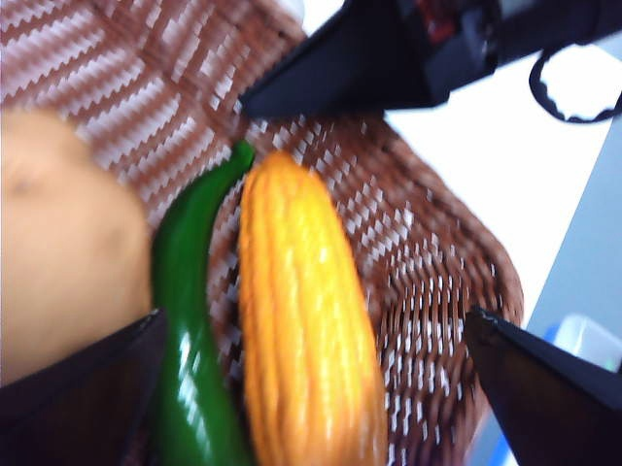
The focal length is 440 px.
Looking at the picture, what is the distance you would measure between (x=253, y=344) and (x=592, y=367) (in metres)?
0.093

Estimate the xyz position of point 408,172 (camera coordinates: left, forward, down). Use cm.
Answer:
(-3.9, 19.2, -2.7)

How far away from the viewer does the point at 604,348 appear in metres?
0.387

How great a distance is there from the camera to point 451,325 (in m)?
0.192

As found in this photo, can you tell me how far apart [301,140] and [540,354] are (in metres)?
0.147

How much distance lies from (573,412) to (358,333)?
0.076 metres

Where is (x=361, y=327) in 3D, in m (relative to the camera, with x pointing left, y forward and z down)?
(-0.014, 0.142, 0.030)

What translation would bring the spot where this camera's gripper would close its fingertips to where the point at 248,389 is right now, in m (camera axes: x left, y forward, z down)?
(0.021, 0.001, 0.021)

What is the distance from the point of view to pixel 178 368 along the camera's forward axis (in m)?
0.105

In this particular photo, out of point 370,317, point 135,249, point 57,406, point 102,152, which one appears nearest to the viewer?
point 57,406

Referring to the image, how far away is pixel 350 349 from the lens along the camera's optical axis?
0.135 m

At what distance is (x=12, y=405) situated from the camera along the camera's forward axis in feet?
0.198

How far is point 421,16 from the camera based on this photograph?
15.0 cm

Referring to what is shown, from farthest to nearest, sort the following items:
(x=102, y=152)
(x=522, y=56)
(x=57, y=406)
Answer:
(x=102, y=152), (x=522, y=56), (x=57, y=406)

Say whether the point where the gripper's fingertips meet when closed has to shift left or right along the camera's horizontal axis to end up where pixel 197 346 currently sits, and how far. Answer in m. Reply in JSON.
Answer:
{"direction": "left", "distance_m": 0.031}

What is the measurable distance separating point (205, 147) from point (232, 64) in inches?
1.54

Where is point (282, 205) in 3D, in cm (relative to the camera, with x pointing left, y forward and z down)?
(1.3, 16.1, -1.0)

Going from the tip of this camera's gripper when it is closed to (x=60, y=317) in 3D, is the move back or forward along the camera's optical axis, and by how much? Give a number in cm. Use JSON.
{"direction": "back", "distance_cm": 2.6}

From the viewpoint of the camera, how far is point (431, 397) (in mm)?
176

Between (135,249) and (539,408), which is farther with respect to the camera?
(135,249)

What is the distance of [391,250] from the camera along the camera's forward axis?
0.708 feet

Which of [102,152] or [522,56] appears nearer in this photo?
[522,56]

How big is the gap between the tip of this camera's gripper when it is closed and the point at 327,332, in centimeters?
0.5

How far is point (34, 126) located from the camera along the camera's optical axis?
5.38 inches

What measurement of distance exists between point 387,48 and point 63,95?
13.6 centimetres

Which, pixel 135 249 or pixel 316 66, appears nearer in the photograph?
pixel 135 249

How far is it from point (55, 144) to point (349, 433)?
121 millimetres
